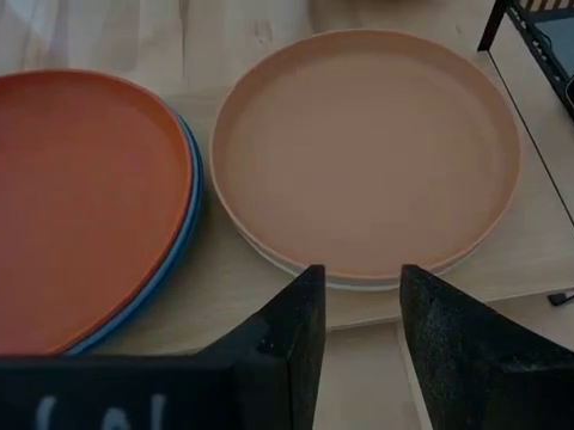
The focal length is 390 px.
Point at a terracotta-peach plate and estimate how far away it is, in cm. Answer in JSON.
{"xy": [360, 149], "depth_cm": 27.5}
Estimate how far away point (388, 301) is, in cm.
22.5
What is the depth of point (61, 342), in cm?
17.9
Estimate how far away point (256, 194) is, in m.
0.249
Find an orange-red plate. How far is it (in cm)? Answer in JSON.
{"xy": [55, 191], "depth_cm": 23.1}
